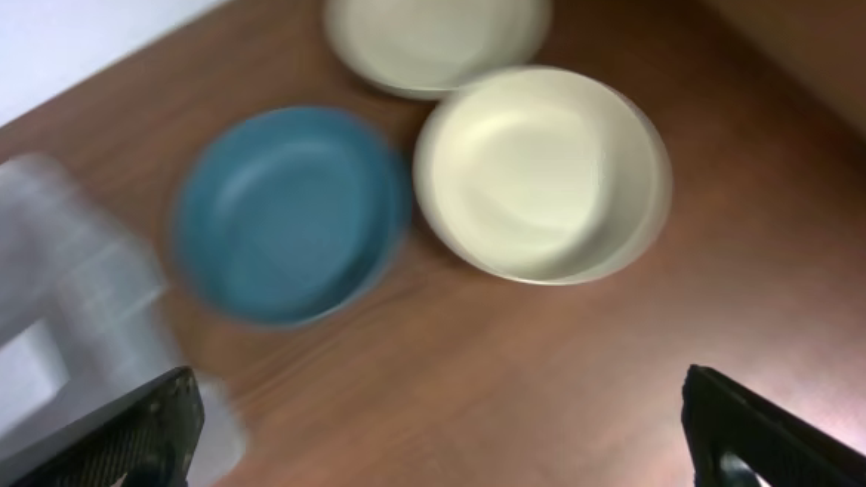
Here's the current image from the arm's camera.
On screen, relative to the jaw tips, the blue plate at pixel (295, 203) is higher.
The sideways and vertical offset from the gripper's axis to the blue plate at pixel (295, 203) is 5.3 inches left and 4.3 inches down.
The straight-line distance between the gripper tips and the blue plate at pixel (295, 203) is 15.5 inches.
